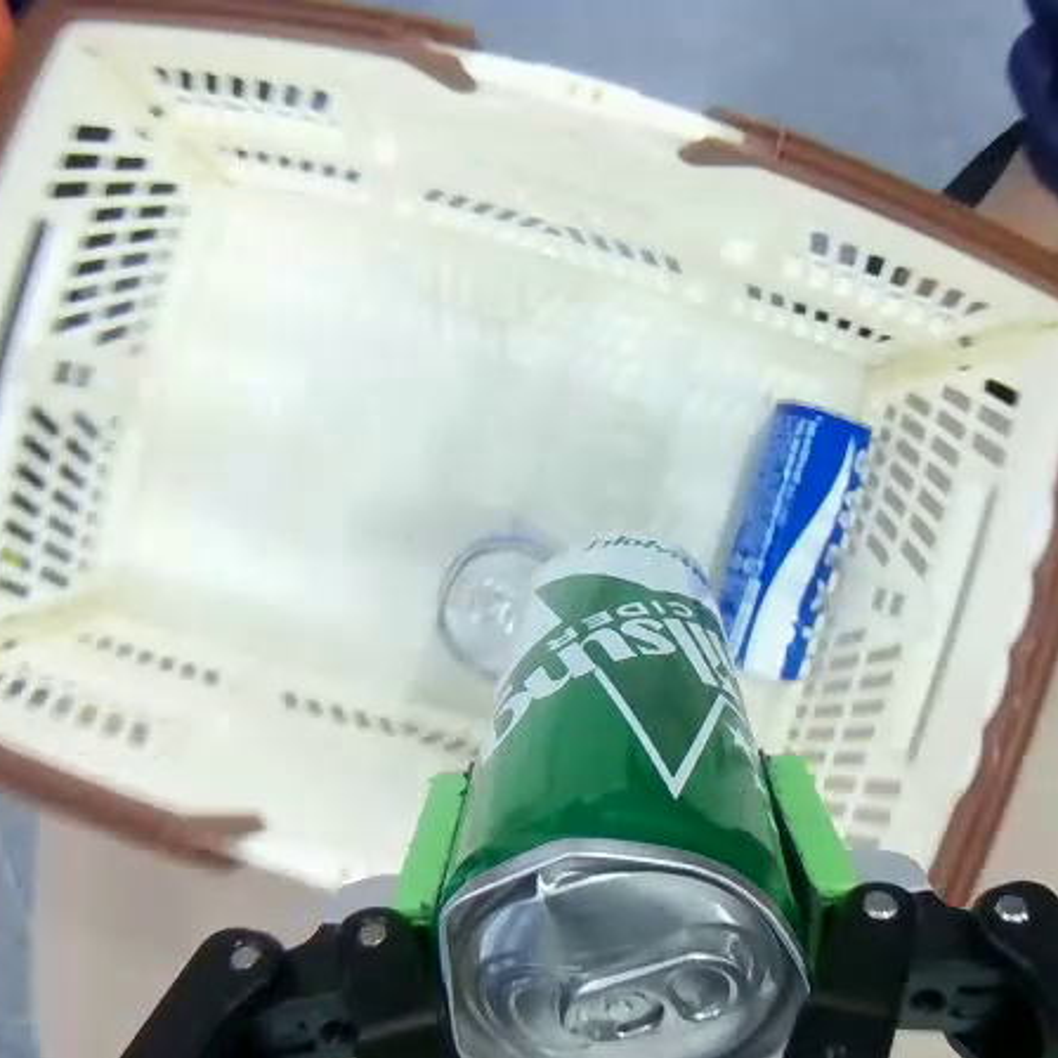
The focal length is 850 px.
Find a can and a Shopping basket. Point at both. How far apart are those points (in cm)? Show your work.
Can: pixel (619, 938), depth ≈ 10.3 cm
Shopping basket: pixel (315, 296), depth ≈ 40.8 cm
Gap in the image plane ≈ 23.7 cm
Depth gap = 40.8 − 10.3 = 30.5 cm
Straight-line distance = √(gap in the image plane² + depth gap²) = √(23.7² + 30.5²) = 38.6 cm
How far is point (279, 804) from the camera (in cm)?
26.5
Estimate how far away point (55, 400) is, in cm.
30.6
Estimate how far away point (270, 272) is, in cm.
40.5
